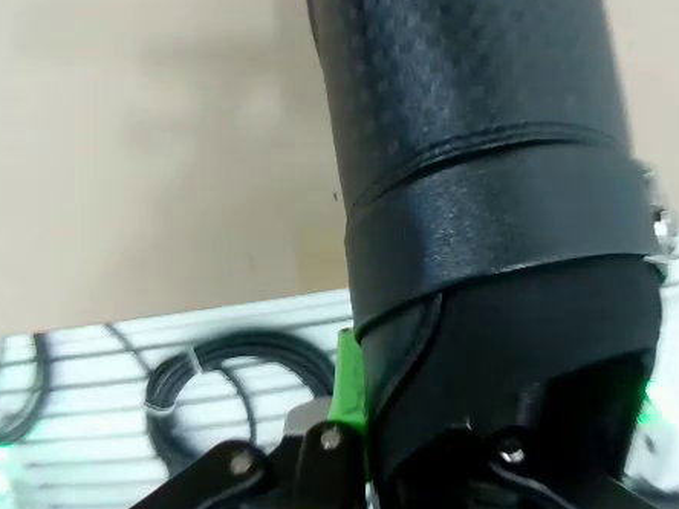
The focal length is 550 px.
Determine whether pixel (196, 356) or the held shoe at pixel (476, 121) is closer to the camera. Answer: The held shoe at pixel (476, 121).
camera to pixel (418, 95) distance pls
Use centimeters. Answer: 10.2 centimeters.
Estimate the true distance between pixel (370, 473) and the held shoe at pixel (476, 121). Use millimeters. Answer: 71 millimeters.
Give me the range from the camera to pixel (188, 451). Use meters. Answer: 0.484 meters.
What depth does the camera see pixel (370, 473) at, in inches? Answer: 4.1 inches.
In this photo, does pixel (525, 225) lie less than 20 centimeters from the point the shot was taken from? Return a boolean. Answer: True
